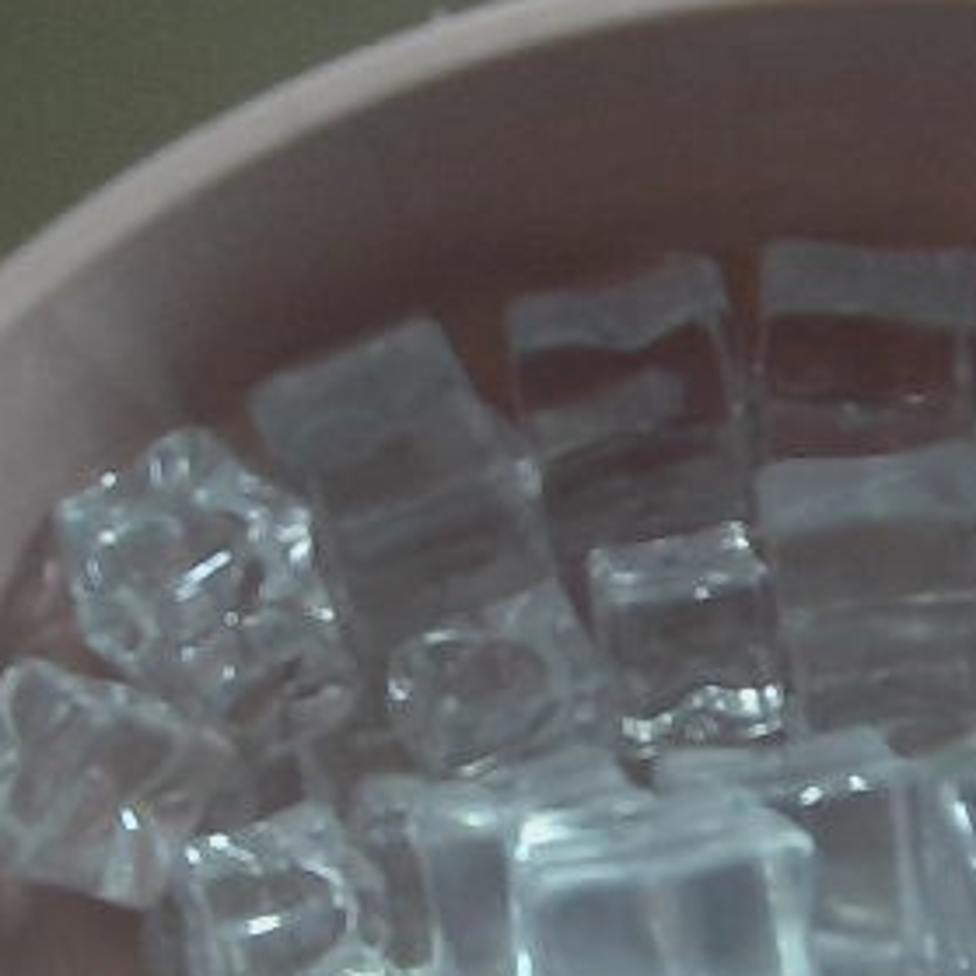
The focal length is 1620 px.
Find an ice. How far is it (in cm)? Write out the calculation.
Position in the image: (82, 778)
Endpoints: (44, 883), (138, 695)
Size in the image = √((138 - 44)² + (883 - 695)²) = 210 px
Physical size ≈ 2.1 cm
Distance from the camera = focal length × physical size / size in the image = 1620 × 2.1 / 210 = 16.2 cm
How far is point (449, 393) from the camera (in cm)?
16.0
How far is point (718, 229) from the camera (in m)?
0.159
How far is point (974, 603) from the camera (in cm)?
16.2
